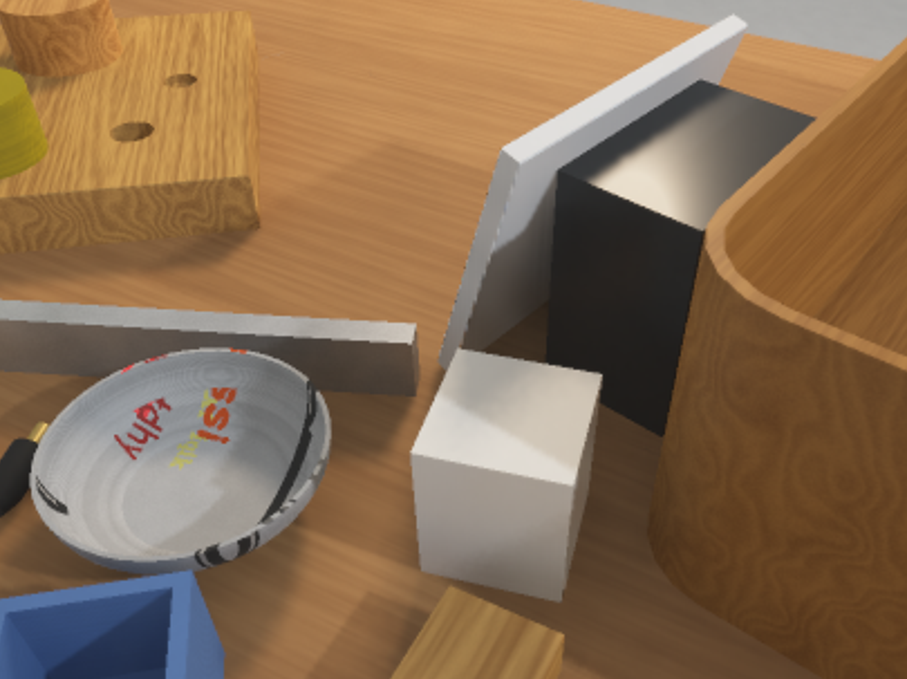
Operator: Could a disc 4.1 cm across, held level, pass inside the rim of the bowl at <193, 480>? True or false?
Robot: true
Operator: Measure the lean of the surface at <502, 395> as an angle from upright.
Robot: around 90 deg
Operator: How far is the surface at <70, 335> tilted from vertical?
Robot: around 2 deg
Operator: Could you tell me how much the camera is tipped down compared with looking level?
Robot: around 40 deg
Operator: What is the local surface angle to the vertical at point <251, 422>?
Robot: around 58 deg
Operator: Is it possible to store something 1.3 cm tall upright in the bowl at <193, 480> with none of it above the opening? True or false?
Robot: true
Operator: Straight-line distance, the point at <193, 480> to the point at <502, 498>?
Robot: around 11.1 cm
